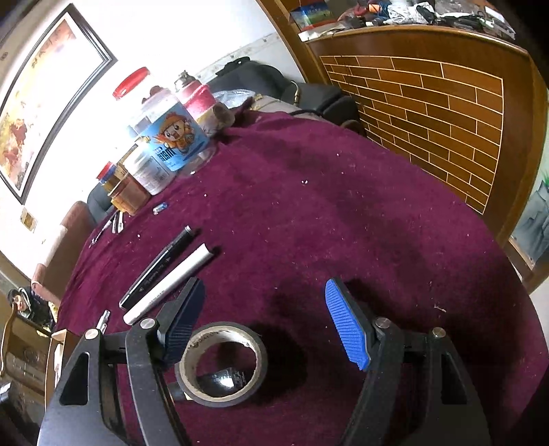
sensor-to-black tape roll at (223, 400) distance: 8 cm
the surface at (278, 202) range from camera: 20 cm
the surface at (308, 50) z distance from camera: 91 cm
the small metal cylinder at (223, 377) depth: 10 cm
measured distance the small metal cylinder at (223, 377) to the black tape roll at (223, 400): 2 cm
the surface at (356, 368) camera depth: 8 cm
